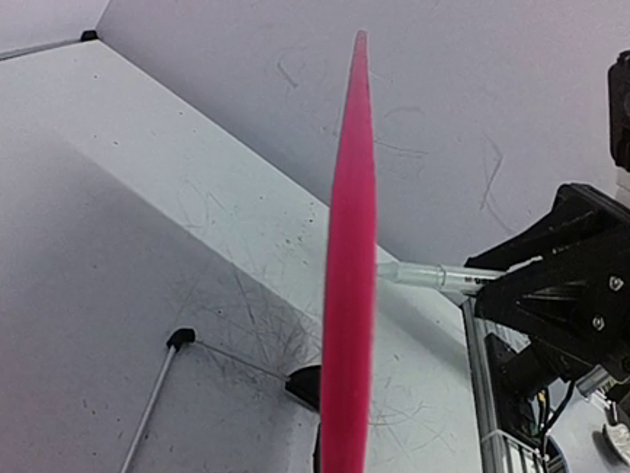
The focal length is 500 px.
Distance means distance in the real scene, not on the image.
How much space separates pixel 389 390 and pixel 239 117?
452 mm

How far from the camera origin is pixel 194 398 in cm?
33.0

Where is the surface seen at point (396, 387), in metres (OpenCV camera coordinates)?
(0.084, 0.156, 0.491)

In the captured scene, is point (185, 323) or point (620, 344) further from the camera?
point (185, 323)

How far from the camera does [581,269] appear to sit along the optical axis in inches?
7.16

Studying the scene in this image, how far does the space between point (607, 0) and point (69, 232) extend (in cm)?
70.8

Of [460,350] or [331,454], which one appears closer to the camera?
[331,454]

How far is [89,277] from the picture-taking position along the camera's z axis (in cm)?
34.8

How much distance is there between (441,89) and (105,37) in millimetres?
526

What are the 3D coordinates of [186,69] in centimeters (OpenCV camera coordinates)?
(-19.5, -25.4, 70.7)

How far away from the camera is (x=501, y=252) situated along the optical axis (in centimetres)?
19.7

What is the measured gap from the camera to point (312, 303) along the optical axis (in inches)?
20.01

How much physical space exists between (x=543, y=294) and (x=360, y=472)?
0.15 metres

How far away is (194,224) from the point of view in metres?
0.48

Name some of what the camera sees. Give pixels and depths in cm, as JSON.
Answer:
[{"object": "pink strip", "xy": [349, 264], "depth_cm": 6.2}]

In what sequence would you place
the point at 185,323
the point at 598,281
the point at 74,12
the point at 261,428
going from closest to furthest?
the point at 598,281 < the point at 261,428 < the point at 185,323 < the point at 74,12

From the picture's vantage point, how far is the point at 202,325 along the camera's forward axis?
39.0 centimetres

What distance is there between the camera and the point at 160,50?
2.303 feet
